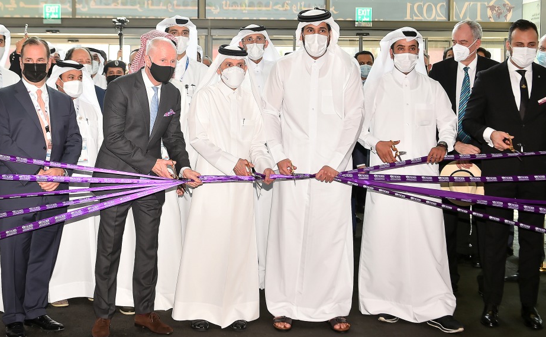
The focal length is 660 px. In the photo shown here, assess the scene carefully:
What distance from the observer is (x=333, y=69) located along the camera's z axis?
178 inches

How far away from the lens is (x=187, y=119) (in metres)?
4.48

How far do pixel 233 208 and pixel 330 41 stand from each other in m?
1.32

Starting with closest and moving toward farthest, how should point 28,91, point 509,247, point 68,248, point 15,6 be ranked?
point 28,91 → point 68,248 → point 509,247 → point 15,6

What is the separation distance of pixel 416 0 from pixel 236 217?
8865 mm

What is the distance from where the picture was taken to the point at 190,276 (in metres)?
4.31

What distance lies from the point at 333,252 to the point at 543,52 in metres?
2.65

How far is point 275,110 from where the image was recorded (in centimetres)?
462

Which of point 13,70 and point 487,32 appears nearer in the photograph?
point 13,70

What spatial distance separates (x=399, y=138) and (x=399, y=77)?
43cm

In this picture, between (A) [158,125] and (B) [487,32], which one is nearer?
(A) [158,125]

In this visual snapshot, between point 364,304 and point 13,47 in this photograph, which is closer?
point 364,304

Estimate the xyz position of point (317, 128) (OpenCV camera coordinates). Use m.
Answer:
(0.31, -0.27, 4.49)

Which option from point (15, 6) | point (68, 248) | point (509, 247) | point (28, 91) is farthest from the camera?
point (15, 6)

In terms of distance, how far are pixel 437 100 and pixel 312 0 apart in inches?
302

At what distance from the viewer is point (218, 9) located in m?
11.6

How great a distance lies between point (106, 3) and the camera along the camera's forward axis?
11395 millimetres

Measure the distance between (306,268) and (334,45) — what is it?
1541mm

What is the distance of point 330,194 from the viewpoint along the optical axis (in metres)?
4.44

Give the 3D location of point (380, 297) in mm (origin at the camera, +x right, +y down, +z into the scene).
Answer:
(746, 898, 4623)

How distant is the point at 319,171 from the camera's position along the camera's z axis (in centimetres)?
432

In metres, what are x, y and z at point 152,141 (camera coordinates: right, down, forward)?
(-0.79, -0.18, 4.24)

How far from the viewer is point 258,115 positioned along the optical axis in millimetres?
4480
